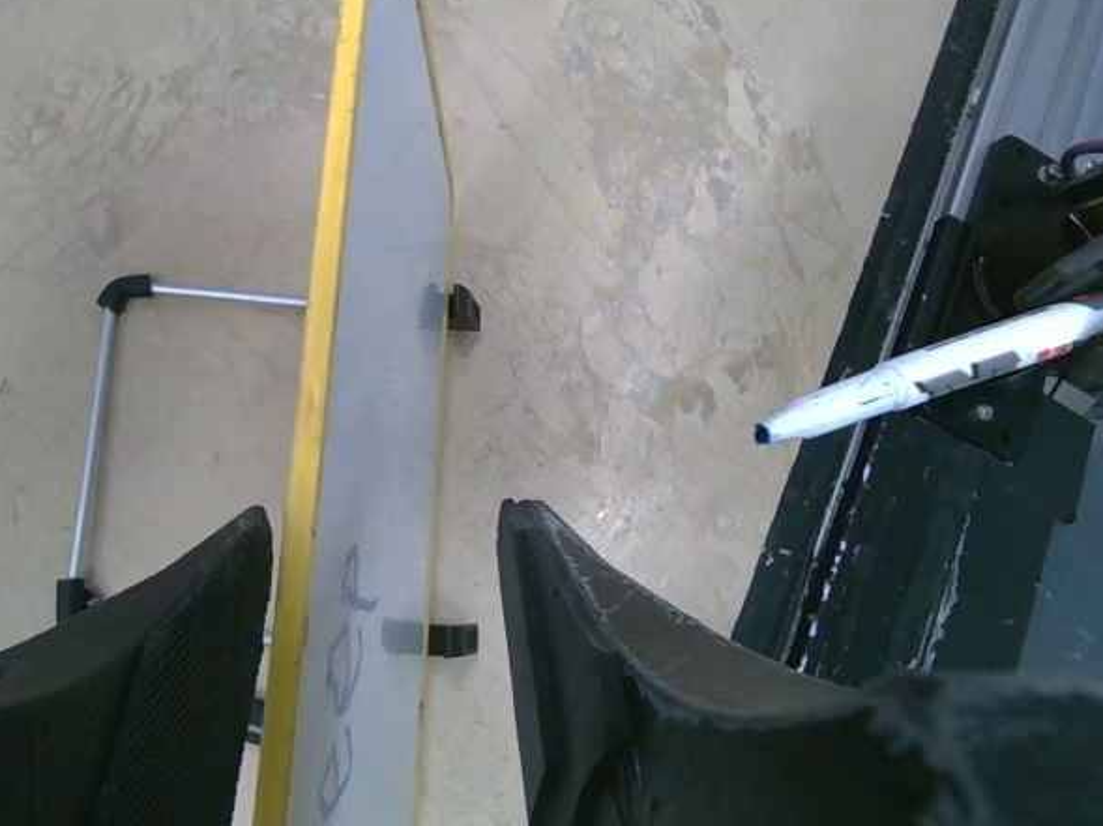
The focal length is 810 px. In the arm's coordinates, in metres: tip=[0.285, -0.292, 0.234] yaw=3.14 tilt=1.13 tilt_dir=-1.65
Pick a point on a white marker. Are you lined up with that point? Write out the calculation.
White marker: pixel (1044, 334)
Where the gripper would land, going straight down: (330, 573)
Gap right in the image ≈ 0.126 m
Gap up in the image ≈ 0.036 m
Image right, in the arm's axes = (cos(yaw), sin(yaw)) = (cos(3.14), sin(3.14)) = (-1.000, 0.002)
Image up, in the arm's axes = (-sin(yaw), cos(yaw)) = (-0.002, -1.000)
Move = gap right × image right + gap up × image up = 0.126 × (-1.000, 0.002) + 0.036 × (-0.002, -1.000) = (-0.126, -0.036) m
Goal = tip + move = (0.285, -0.292) + (-0.126, -0.036) = (0.159, -0.328) m
Length of the move = √((-0.126)² + (-0.036)²) = 0.131 m
Lined up (within 0.02 m)? 0.131 ≥ 0.02, so no
